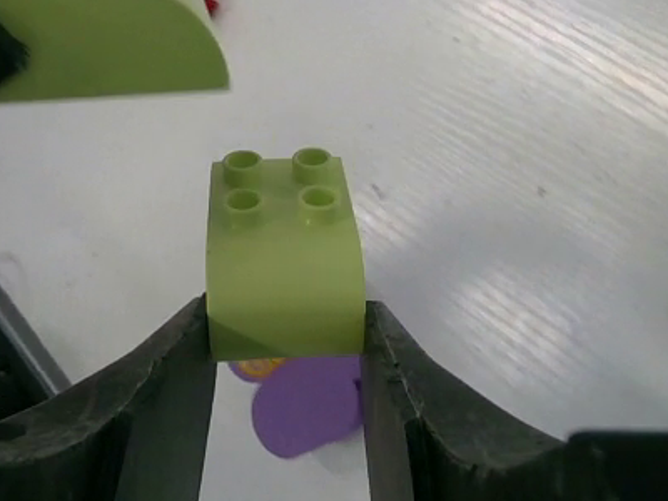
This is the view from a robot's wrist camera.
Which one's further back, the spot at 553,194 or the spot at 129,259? The spot at 129,259.
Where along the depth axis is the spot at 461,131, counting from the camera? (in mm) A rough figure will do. Around 286 millimeters.
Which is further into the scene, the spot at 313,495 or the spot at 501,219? The spot at 313,495.
